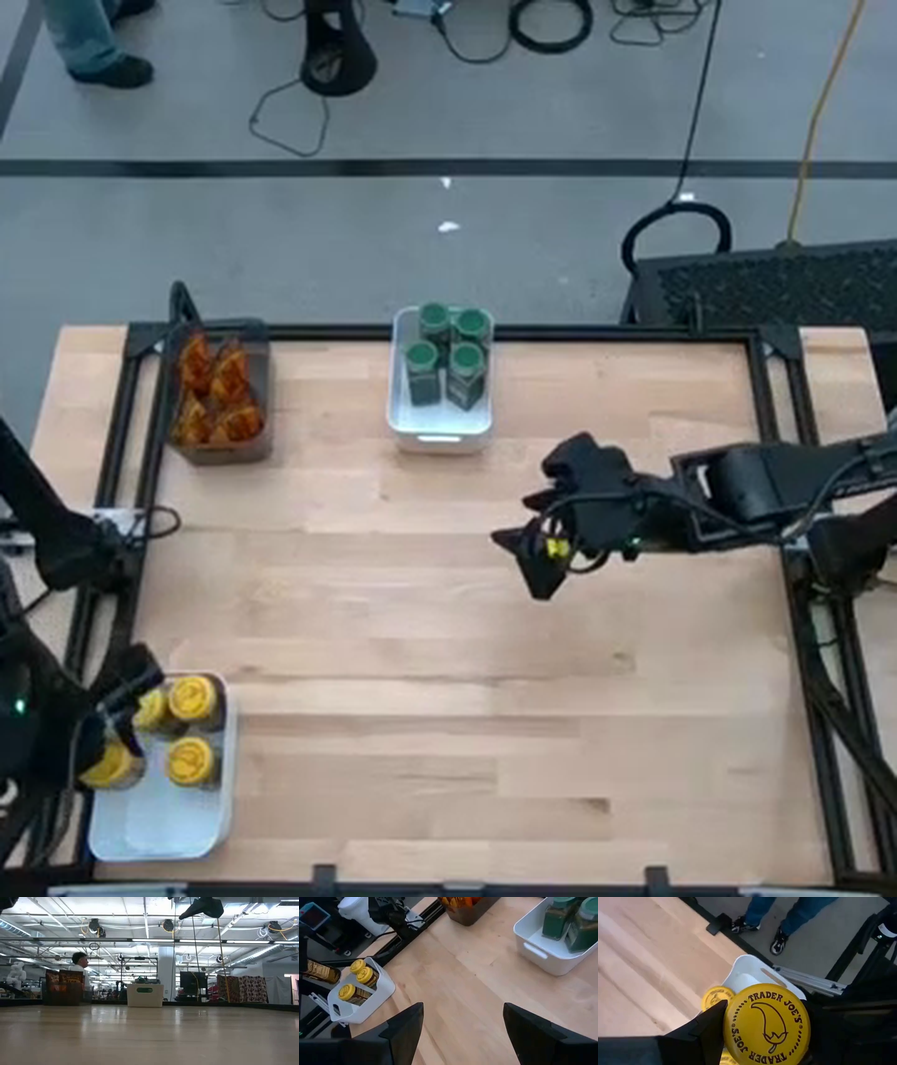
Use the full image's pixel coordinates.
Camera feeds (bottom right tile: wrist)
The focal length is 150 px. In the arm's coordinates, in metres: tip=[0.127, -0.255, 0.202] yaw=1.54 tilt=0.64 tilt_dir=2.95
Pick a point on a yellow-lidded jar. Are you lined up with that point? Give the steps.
Yellow-lidded jar: pixel (766, 1024)
Going straight down, the gripper lands at: (762, 1008)
Error right in the image ~ -0.003 m
Error up in the image ~ -0.011 m
Image right, in the arm's axes = (cos(yaw), sin(yaw)) = (cos(1.54), sin(1.54)) = (0.031, 1.000)
Image up, in the arm's axes = (-sin(yaw), cos(yaw)) = (-1.000, 0.031)
Move = error right * image right + error up * image up = -0.003 * (0.031, 1.000) + (-0.011) * (-1.000, 0.031) = (0.011, -0.003) m
New position = tip + move = (0.127, -0.255) + (0.011, -0.003) = (0.138, -0.258) m
Distance to move = sqrt(0.011**2 + (-0.003)**2) = 0.011 m
Lined up (within 0.02 m)? 0.011 < 0.02, so yes
